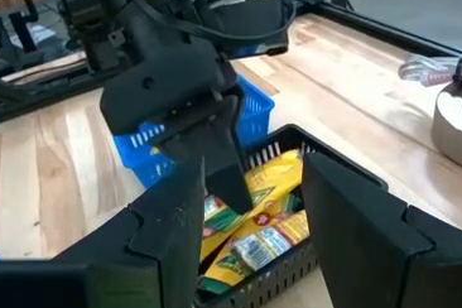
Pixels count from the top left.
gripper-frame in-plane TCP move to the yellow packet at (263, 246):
right by 1.8cm, then down by 13.5cm
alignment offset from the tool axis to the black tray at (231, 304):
left by 0.5cm, then down by 15.1cm
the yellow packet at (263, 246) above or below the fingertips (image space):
below
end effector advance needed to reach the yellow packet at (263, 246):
13.8cm
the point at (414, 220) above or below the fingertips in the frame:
below
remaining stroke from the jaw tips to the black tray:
10.3cm
